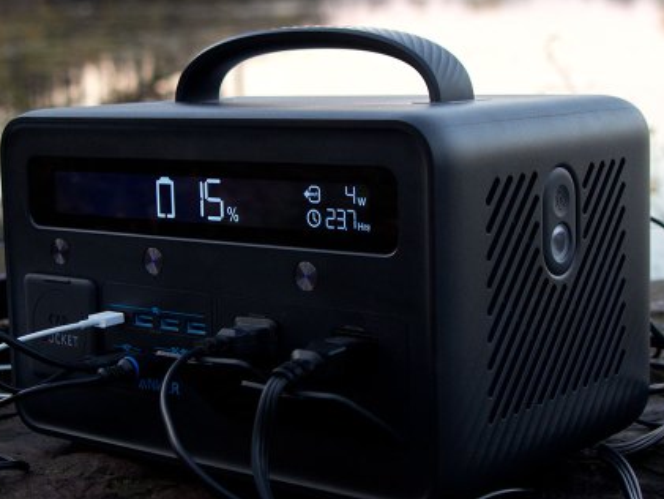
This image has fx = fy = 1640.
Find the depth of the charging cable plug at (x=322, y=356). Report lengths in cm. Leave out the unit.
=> 68.4
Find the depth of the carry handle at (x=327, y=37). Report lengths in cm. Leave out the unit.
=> 76.9
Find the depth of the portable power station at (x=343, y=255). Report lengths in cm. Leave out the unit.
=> 69.7
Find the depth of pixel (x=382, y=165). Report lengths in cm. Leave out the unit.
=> 67.5
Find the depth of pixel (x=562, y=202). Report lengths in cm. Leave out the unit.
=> 73.1
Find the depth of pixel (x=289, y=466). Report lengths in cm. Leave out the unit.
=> 73.2
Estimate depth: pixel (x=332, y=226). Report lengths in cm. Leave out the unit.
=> 70.1
